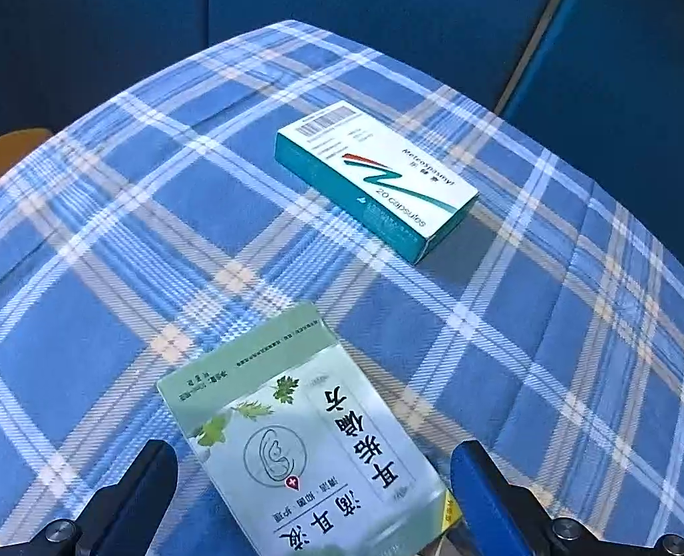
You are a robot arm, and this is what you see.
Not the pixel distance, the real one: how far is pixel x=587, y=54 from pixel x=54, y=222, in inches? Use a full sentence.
Pixel x=587, y=54 and pixel x=54, y=222 are 18.3 inches apart.
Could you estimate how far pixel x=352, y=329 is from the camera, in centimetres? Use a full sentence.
The z-distance from the camera to pixel x=352, y=329 is 16.0 centimetres.
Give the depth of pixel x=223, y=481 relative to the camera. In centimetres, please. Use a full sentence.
Pixel x=223, y=481 has a depth from the camera of 9.9 centimetres.
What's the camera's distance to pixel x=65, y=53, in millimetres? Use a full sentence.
The camera is separated from pixel x=65, y=53 by 532 millimetres.
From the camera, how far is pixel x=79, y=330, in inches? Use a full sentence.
The estimated depth of pixel x=79, y=330 from the camera is 5.4 inches.
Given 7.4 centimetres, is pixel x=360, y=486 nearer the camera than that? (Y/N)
N
